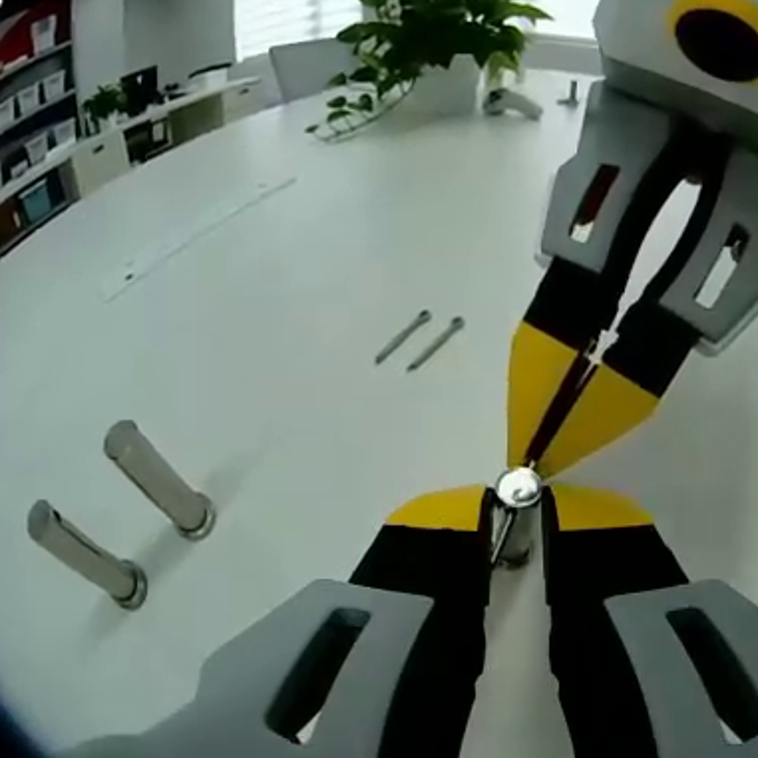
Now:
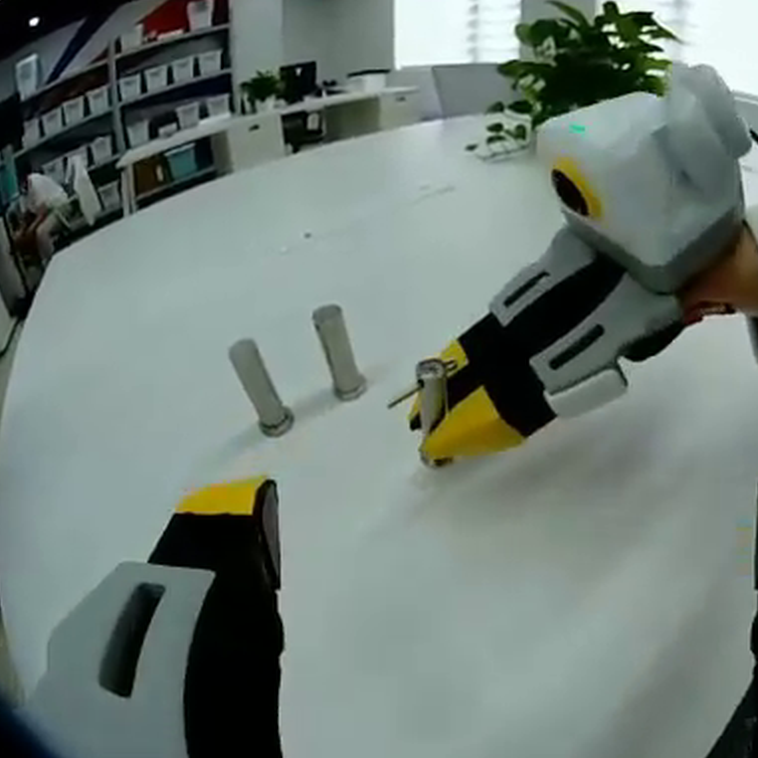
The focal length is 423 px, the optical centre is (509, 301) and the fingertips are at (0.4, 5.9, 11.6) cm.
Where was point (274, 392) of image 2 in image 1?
[102, 555]
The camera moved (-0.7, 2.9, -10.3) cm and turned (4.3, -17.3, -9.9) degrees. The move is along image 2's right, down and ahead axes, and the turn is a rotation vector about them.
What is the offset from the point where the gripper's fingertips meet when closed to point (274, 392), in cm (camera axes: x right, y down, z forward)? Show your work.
Same point in image 1: (102, 555)
Lens distortion: too large to triangulate
Depth ≈ 23.1 cm
Right of the camera ≈ -14.7 cm
Down from the camera ≈ 5.7 cm
Offset = (right, down, depth) − fingertips = (-14.7, 5.7, 23.1) − (0.4, 5.9, 11.6) = (-15.1, -0.2, 11.5) cm
Between the fingers? no
